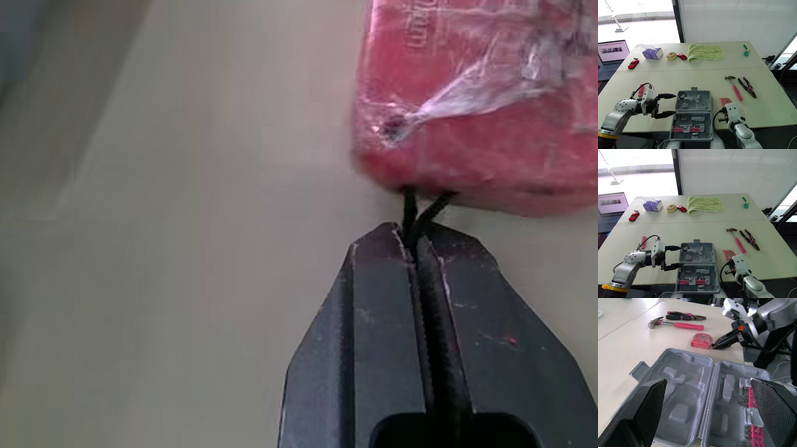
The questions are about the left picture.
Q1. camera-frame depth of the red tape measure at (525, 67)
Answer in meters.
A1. 0.09 meters

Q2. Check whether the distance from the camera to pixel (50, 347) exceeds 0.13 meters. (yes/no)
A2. No

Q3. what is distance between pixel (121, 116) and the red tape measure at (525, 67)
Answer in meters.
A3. 0.07 meters

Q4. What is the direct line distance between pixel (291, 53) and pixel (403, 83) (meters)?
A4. 0.03 meters

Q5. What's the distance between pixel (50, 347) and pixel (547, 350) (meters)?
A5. 0.08 meters

